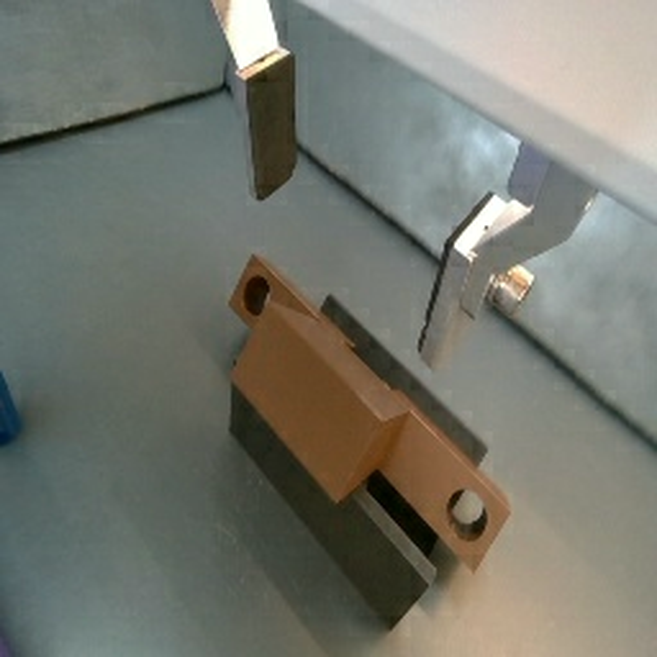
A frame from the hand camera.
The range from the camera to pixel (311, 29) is 44.7 centimetres.
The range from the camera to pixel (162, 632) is 17.7 centimetres.
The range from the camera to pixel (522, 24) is 6.0 centimetres.
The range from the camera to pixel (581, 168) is 6.2 centimetres.
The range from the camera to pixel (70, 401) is 22.5 centimetres.
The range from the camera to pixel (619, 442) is 30.8 centimetres.
